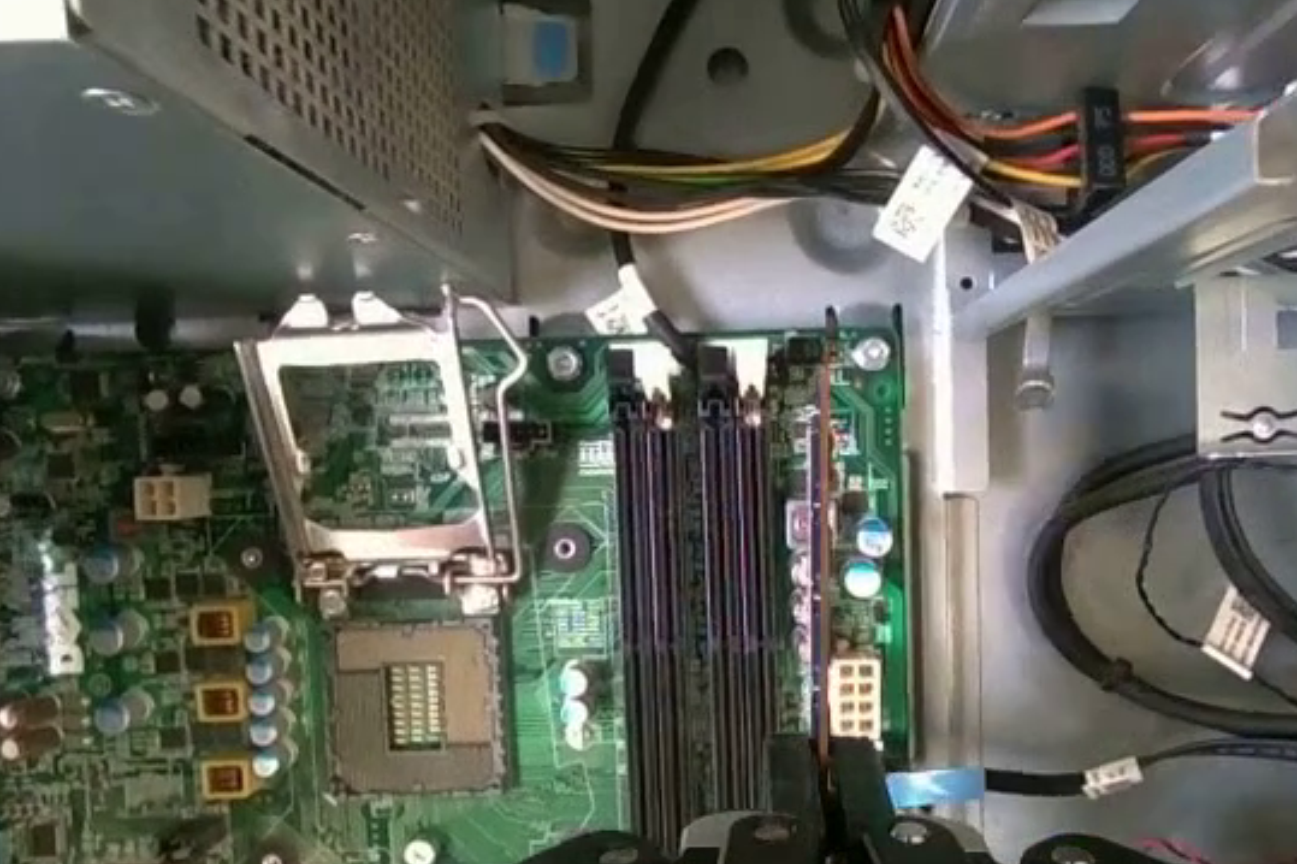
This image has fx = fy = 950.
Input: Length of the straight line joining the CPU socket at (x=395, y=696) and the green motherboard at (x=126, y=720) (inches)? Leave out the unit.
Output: 2.4
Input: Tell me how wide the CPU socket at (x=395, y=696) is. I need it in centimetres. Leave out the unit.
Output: 4.0
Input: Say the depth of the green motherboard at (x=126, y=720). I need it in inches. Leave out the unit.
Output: 8.6
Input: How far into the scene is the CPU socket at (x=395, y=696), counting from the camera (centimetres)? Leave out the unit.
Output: 22.7
